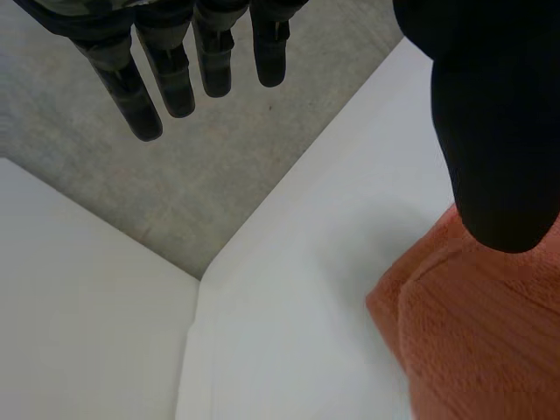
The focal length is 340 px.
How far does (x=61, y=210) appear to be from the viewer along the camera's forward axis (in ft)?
1.880

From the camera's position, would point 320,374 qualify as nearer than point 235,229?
Yes

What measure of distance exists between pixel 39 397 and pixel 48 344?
0.063 metres

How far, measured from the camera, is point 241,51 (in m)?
0.580

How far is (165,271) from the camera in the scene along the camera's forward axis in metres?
0.644

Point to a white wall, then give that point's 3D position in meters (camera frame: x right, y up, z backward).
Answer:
(80,306), at (-0.268, -0.125, -0.455)

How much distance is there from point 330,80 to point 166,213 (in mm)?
393

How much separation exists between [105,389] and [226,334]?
148 mm

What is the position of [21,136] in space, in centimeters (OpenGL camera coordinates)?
(-44.1, 13.1, -57.9)

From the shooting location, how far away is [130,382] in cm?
41.9

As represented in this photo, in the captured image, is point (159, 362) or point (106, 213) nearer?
point (159, 362)

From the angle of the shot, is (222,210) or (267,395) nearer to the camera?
(267,395)

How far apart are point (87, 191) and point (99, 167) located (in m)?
0.051

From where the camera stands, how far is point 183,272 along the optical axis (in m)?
0.683

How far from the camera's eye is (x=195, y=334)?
520 mm

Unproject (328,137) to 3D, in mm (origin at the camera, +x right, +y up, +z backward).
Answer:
(81, 128, -587)

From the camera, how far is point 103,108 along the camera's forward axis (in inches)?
22.88

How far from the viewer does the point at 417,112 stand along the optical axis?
375 mm
